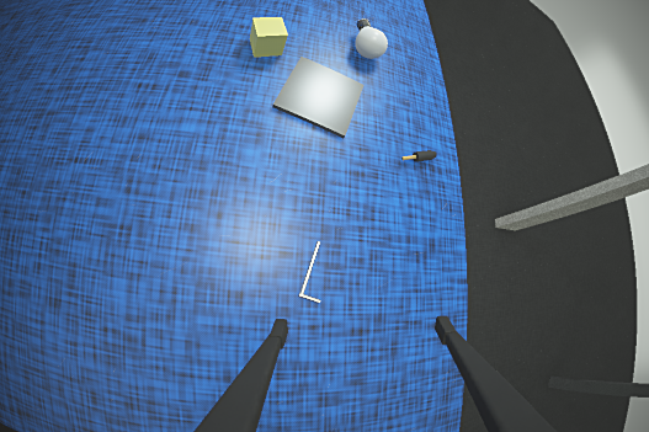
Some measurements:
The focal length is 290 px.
Q: which direction should the robot hand go, and how much, to face the cube at pixel (x=267, y=36) straight on
(A) 8.5 cm to the right; 21.2 cm down
(B) 8.5 cm to the right; 21.2 cm up
(C) 8.5 cm to the left; 21.2 cm up
(D) 8.5 cm to the left; 21.2 cm down
A: (C)
Q: Which of these is nearer to the robot's fingertips: the bulb or the plug?
(A) the bulb
(B) the plug
A: (B)
Q: Left or right of the gripper: the tile at pixel (x=319, y=96)?
(A) right
(B) left
A: (B)
Q: Let me know if the point at (x=122, y=259) or the hex key is nearer to the fingertips.
(A) the point at (x=122, y=259)
(B) the hex key
A: (B)
Q: Which of the point at (x=278, y=198) or the point at (x=32, y=209) is nearest the gripper's fingertips?
(A) the point at (x=32, y=209)
(B) the point at (x=278, y=198)
A: (B)
Q: After a 11 cm push forward along its pointing axis, is the end effector still shy of the tile at pixel (x=319, y=96)?
(A) No
(B) Yes
A: (B)
Q: Estimate how much forward motion is left before the fingertips come level with the cube at pixel (x=267, y=36).
(A) 14.5 cm
(B) 3.5 cm
(C) 7.2 cm
(D) 29.5 cm
A: (A)
Q: How much up-down offset separates the tile at pixel (x=319, y=96) from the TCP's approach line in the tool frame?
(A) 14.9 cm down
(B) 14.9 cm up
A: (B)
